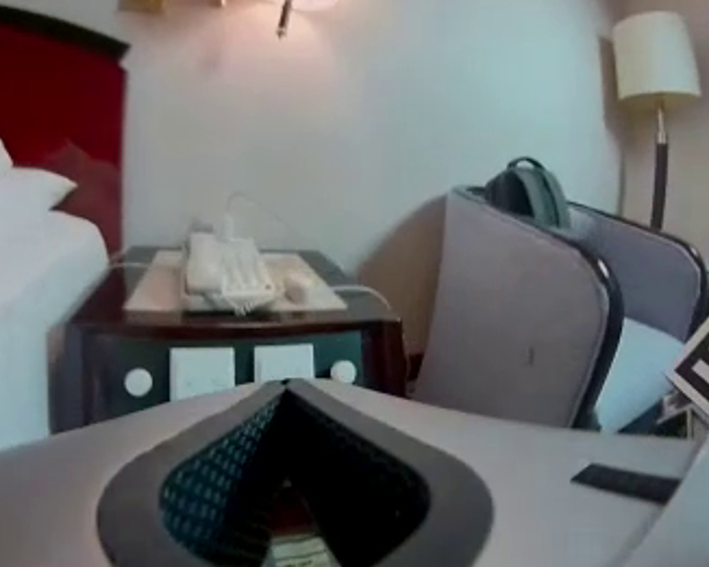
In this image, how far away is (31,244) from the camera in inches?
13.67

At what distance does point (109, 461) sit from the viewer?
60mm

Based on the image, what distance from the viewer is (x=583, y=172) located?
140.6 cm

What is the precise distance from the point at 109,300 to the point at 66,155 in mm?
464

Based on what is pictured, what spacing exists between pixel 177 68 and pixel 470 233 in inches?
34.16

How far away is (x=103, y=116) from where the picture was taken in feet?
1.846

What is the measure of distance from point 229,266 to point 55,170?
54.2cm

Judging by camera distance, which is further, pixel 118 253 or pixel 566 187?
pixel 566 187

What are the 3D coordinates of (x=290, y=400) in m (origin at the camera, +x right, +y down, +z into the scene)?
(-0.020, 0.039, 0.108)

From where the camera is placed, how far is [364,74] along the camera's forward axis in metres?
0.828

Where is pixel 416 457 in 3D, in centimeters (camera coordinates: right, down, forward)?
(1.5, 4.0, 7.6)

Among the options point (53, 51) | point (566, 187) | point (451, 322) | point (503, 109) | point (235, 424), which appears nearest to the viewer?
point (235, 424)

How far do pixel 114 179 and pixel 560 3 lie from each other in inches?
75.27

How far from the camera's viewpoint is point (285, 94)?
2.476ft

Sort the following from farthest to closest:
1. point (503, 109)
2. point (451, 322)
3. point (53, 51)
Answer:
1. point (503, 109)
2. point (451, 322)
3. point (53, 51)

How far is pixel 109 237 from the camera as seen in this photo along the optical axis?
66.9 centimetres

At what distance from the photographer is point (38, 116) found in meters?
0.482

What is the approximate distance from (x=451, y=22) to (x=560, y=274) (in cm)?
88.7

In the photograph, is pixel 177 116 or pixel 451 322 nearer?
pixel 177 116

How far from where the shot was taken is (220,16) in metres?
0.609

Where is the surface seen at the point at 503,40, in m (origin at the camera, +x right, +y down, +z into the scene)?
(0.606, -0.863, 1.002)

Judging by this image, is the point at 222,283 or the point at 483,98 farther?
the point at 483,98

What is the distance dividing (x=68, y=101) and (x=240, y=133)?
45.0cm
